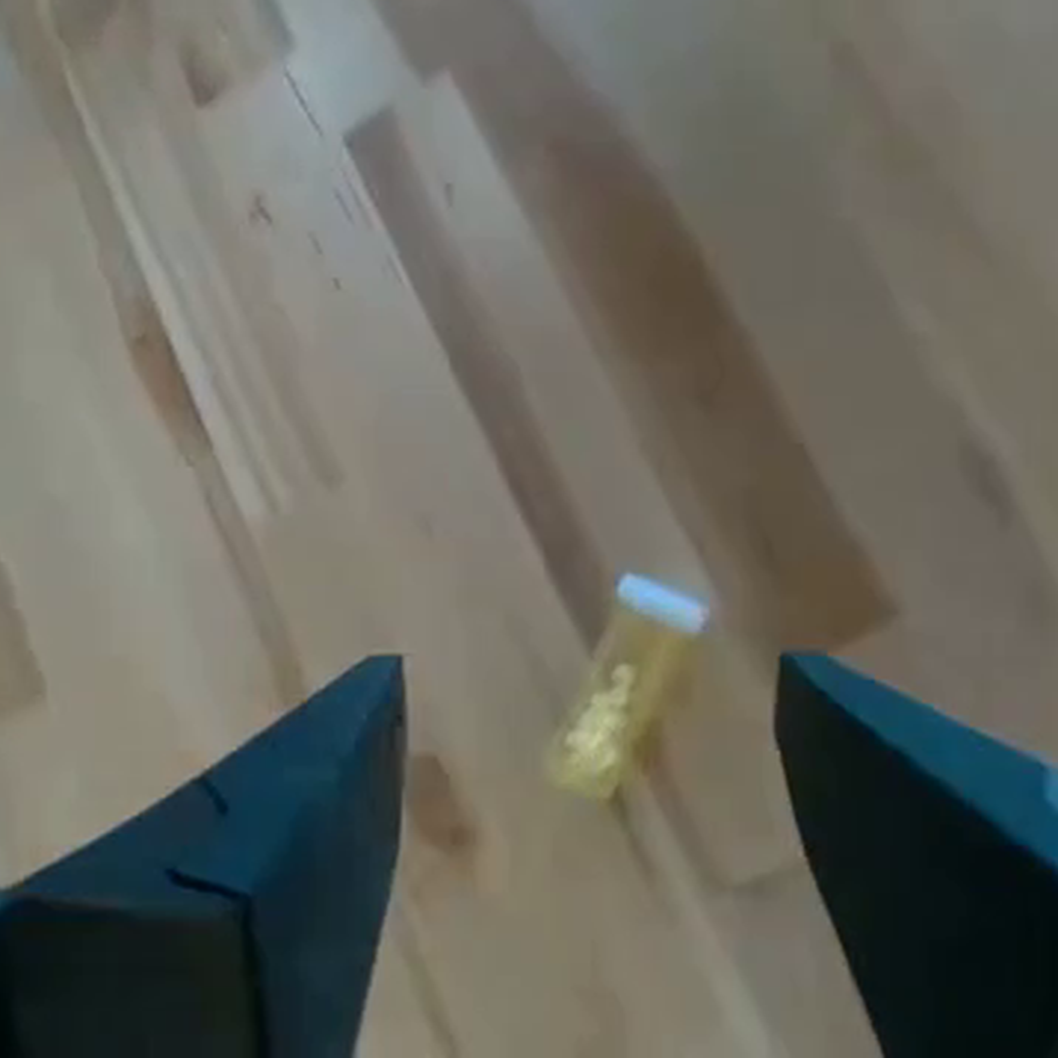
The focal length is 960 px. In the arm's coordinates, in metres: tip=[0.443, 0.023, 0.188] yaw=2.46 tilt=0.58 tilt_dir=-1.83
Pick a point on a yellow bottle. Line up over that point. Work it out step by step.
Yellow bottle: at (636, 672)
Spot straight below the gripper: (712, 687)
Gap right in the image ≈ -0.023 m
Gap up in the image ≈ 0.005 m
Image right, in the arm's axes = (cos(yaw), sin(yaw)) = (cos(2.46), sin(2.46)) = (-0.777, 0.630)
Image up, in the arm's axes = (-sin(yaw), cos(yaw)) = (-0.630, -0.777)
Move = gap right × image right + gap up × image up = -0.023 × (-0.777, 0.630) + 0.005 × (-0.630, -0.777) = (0.015, -0.018) m
Target = tip + move = (0.443, 0.023) + (0.015, -0.018) = (0.458, 0.005) m
Distance to move = √(0.015² + (-0.018)²) = 0.023 m
Lined up before moving (within 0.02 m)? 0.023 ≥ 0.02, so no
